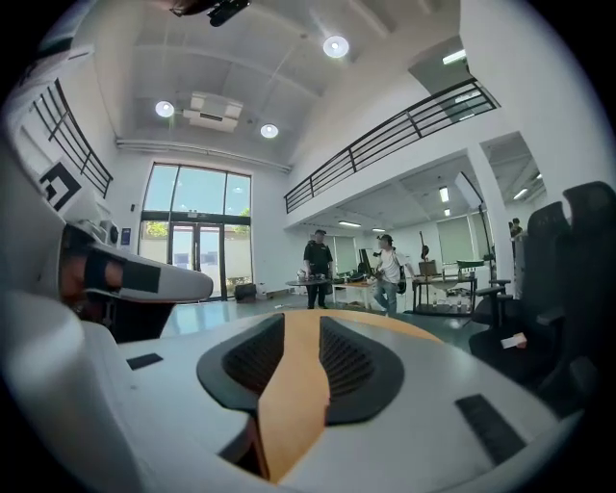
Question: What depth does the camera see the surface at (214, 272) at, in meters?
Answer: Approximately 3.822 meters.

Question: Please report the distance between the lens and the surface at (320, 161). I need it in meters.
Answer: 3.851 meters or so.

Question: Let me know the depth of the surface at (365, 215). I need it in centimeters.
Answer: Maybe 469.4 centimeters.

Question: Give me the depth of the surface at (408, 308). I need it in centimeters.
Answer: It's roughly 249.4 centimeters from the lens.

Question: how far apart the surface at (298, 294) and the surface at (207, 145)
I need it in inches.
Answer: I get 220.8 inches.

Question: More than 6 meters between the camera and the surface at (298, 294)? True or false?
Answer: False.

